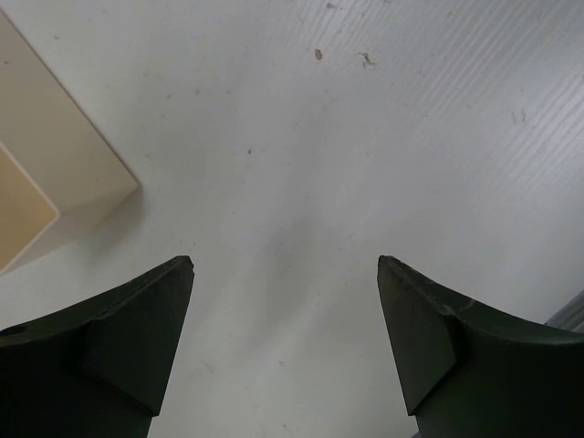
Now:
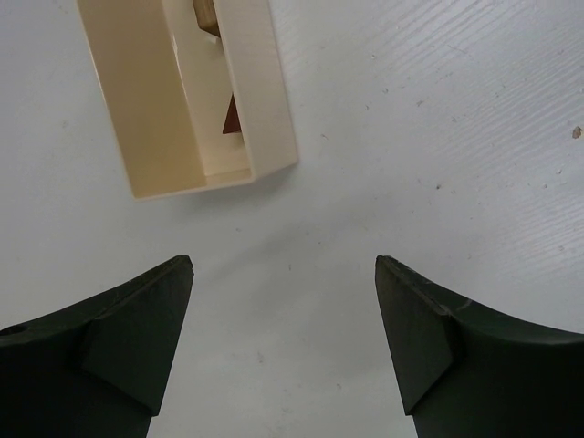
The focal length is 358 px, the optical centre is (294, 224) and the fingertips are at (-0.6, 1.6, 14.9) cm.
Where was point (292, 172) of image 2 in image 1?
[141, 196]
